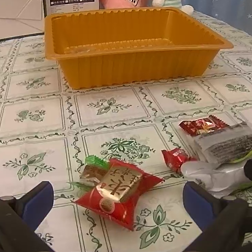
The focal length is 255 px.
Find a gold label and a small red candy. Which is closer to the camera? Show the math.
Gold label: pixel (120, 193), depth ≈ 17.7 cm
Small red candy: pixel (175, 159), depth ≈ 21.8 cm
Compare the depths: 17.7 < 21.8
Closer: gold label
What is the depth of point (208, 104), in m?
0.322
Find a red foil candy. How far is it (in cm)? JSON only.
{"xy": [204, 125], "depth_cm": 26.0}
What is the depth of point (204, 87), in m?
0.359
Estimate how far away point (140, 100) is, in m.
0.329
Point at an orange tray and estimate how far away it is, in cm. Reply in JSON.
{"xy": [136, 68], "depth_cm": 34.5}
